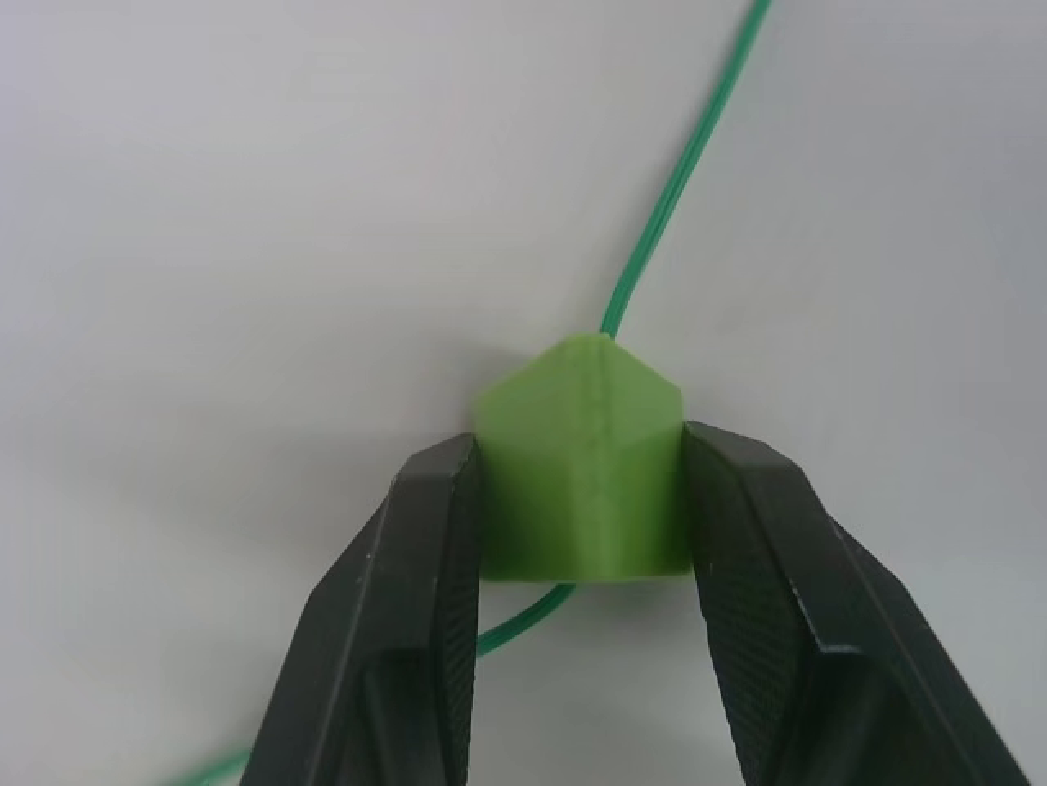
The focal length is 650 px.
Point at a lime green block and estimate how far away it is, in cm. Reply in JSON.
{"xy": [579, 433], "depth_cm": 8.0}
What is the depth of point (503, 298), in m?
0.11
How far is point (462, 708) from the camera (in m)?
0.07
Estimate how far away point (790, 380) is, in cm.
10.4
